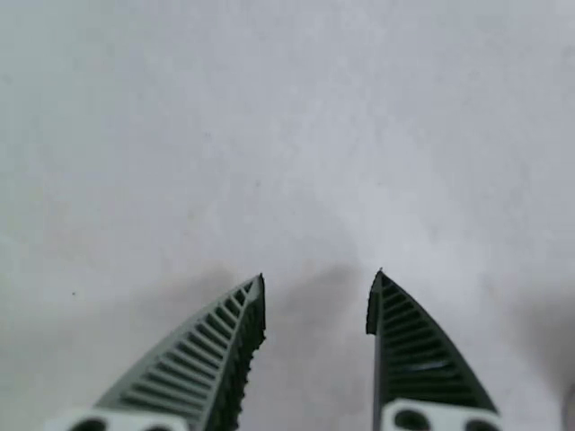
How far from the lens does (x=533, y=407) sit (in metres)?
0.15

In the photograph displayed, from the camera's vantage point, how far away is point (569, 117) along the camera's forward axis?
14.8cm

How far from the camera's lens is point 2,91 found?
0.14 meters

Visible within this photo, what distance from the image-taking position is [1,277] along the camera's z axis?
0.14 m

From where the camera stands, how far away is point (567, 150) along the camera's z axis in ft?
0.49

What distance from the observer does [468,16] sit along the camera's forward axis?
146 millimetres

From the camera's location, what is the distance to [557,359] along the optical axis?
0.15 m

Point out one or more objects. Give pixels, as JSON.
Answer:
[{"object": "bare bench", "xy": [287, 136]}]

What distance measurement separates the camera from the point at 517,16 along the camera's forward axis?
146 millimetres
